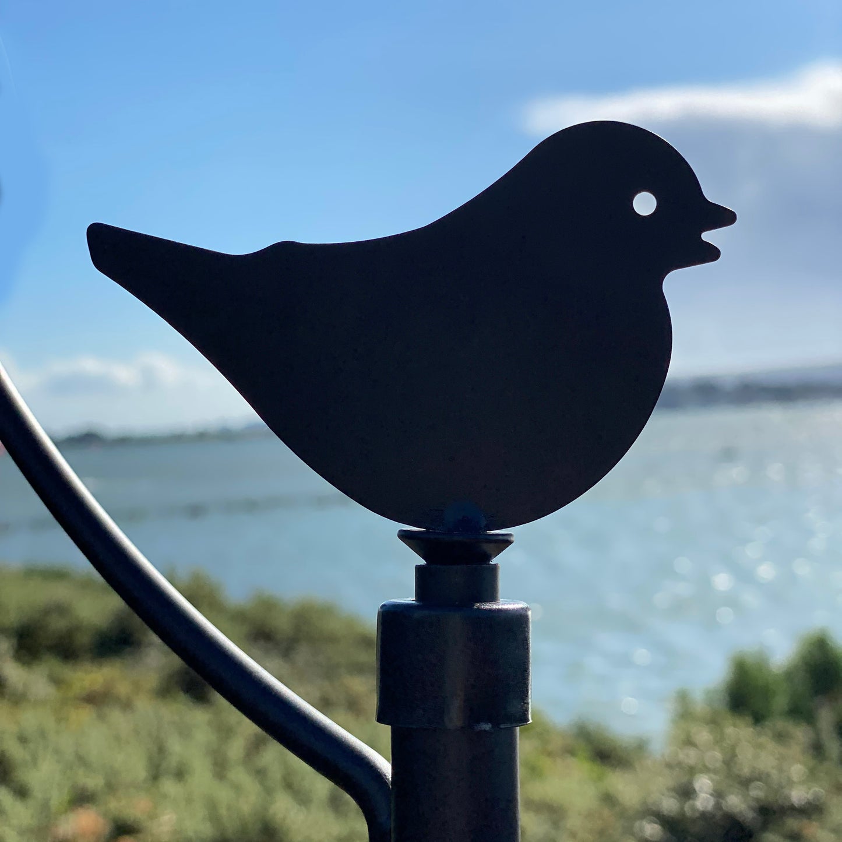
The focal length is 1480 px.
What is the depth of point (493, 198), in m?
0.288
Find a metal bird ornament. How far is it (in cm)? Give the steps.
Position in the image: (456, 329)
Edges: (219, 370), (714, 259)
Apparent size = √((714 − 219)² + (370 − 259)²) = 507 px
Real size ≈ 9.8 cm
Depth = focal length × real size / apparent size = 1480 × 9.8 / 507 = 28.6 cm
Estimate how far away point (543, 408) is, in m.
0.285
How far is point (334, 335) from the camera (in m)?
0.283
